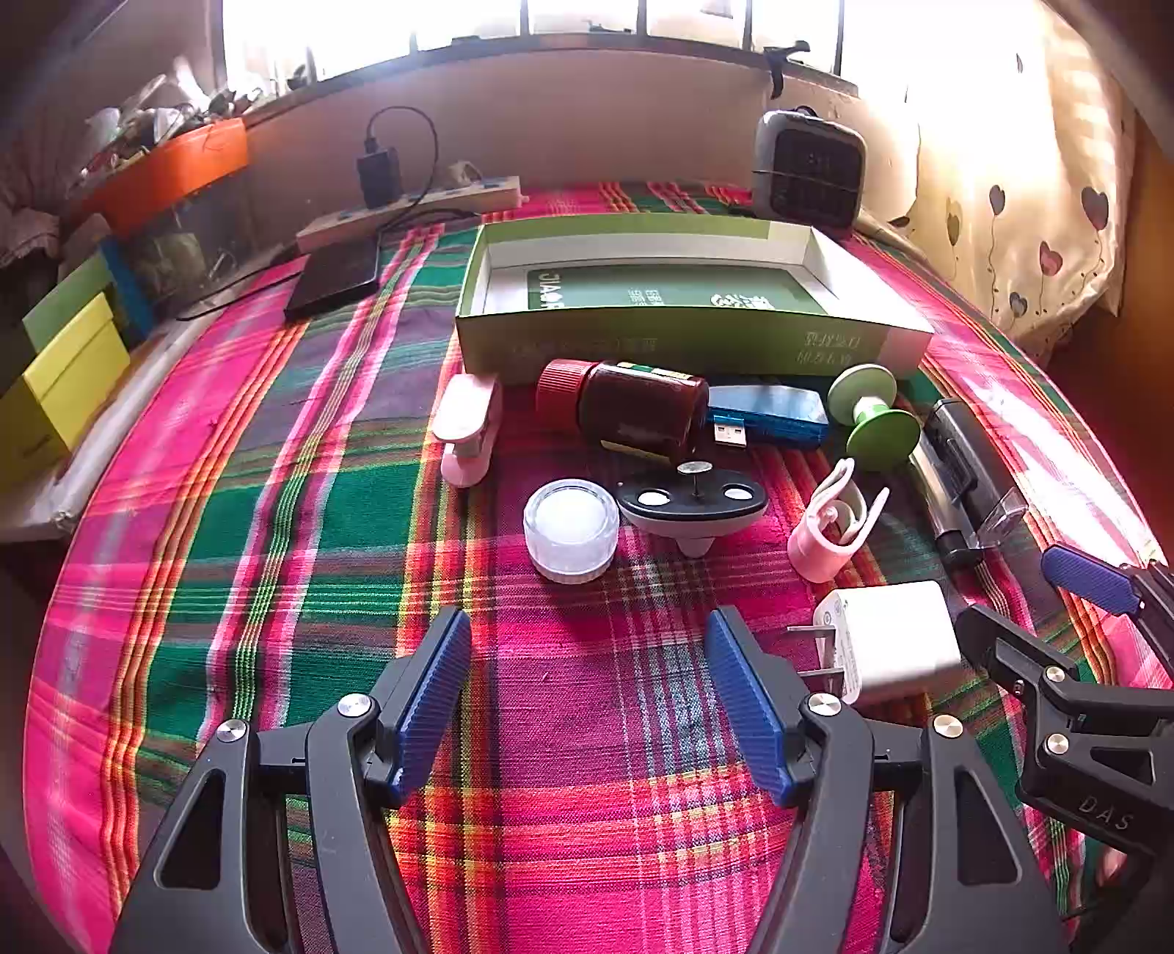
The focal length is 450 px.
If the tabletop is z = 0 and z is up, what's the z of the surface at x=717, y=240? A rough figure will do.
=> 0.02 m
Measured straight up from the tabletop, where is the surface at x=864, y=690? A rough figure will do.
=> 0.02 m
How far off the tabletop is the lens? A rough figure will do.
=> 0.12 m
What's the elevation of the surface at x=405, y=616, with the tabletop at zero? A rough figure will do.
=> 0.00 m
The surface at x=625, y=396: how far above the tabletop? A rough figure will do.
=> 0.03 m
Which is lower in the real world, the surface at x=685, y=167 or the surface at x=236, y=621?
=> the surface at x=236, y=621
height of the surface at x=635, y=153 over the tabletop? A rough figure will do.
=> 0.04 m
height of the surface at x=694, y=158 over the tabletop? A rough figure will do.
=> 0.04 m
